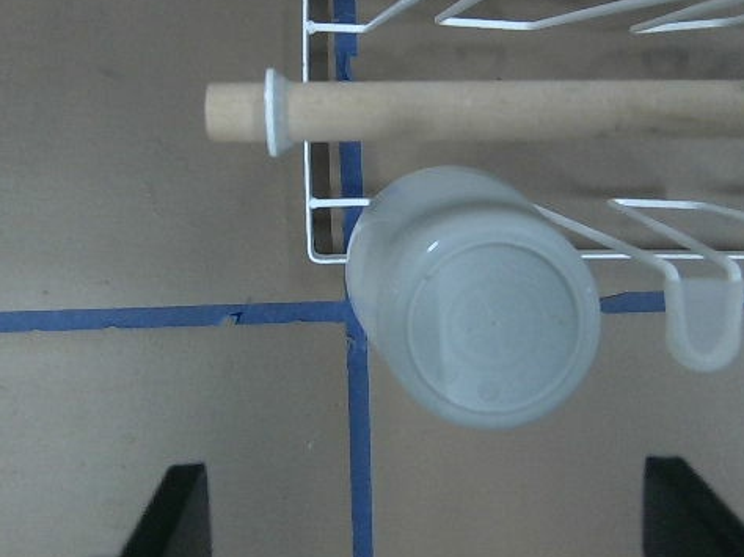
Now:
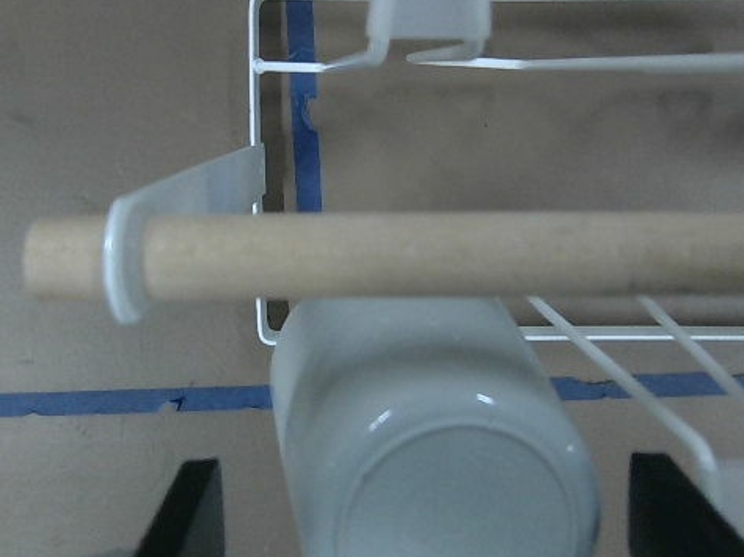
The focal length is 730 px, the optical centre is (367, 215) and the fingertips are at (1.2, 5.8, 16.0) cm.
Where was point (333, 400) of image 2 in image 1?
[403, 238]
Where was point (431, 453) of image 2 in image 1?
[474, 265]
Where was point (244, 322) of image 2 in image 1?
[294, 246]
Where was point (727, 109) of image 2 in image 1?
[701, 65]
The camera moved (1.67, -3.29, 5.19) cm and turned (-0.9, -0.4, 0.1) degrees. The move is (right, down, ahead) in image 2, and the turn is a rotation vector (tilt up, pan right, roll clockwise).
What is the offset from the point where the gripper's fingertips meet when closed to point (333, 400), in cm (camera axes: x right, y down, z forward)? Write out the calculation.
Same point in image 1: (403, 238)
Lens distortion: small
Corrected for the turn = (403, 238) rotated by (0.9, 0.4, -0.1) degrees = (408, 226)
Shift in y = 226 - 400 = -174 px
Pixels from centre = 226 - 215 = 11 px
Depth = (focal length * move down - pixels from centre * move ahead) / shift = (730 * (-3.29) - 11 * 5.19) / (-174) = (-2401.7 - 57.09) / (-174) = -2458.79 / (-174) = 14.1 cm
Right of the camera = (x - centre x) * depth / focal length = (333 - 367) * 14.1 / 730 = -0.7 cm
Down from the camera = (y - centre y) * depth / focal length = (400 - 215) * 14.1 / 730 = 3.6 cm
Offset = (right, down, depth) - fingertips = (-0.7, 3.6, 14.1) - (1.2, 5.8, 16.0) = (-1.9, -2.2, -1.9) cm
Would the fingertips close on that exact spot? no
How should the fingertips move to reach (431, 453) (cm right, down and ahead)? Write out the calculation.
Same point in image 1: (474, 265)
Lens distortion: small
Corrected for the turn = (474, 265) rotated by (0.9, 0.4, -0.1) degrees = (479, 253)
Shift in y = 253 - 453 = -200 px
Pixels from centre = 253 - 215 = 38 px
Depth = (focal length * move down - pixels from centre * move ahead) / shift = (730 * (-3.29) - 38 * 5.19) / (-200) = (-2401.7 - 197.22) / (-200) = -2598.92 / (-200) = 13.0 cm
Right of the camera = (x - centre x) * depth / focal length = (431 - 367) * 13.0 / 730 = 1.1 cm
Down from the camera = (y - centre y) * depth / focal length = (453 - 215) * 13.0 / 730 = 4.2 cm
Offset = (right, down, depth) - fingertips = (1.1, 4.2, 13.0) - (1.2, 5.8, 16.0) = (-0.1, -1.6, -3.0) cm
Would the fingertips close on that exact spot? no
